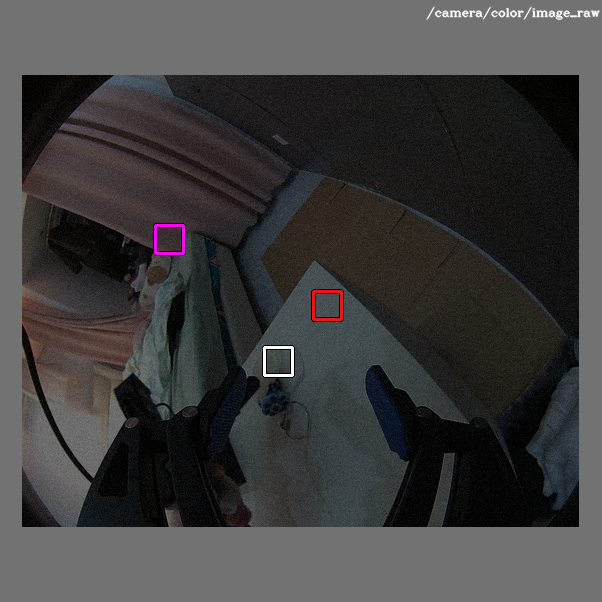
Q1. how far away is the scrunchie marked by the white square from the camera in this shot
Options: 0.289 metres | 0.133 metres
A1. 0.289 metres

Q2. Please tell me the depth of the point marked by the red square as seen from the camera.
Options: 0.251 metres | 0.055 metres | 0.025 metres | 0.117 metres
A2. 0.251 metres

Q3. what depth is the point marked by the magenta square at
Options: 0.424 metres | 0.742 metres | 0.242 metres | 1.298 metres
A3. 1.298 metres

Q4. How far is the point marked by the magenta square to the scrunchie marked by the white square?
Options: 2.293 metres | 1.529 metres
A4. 1.529 metres

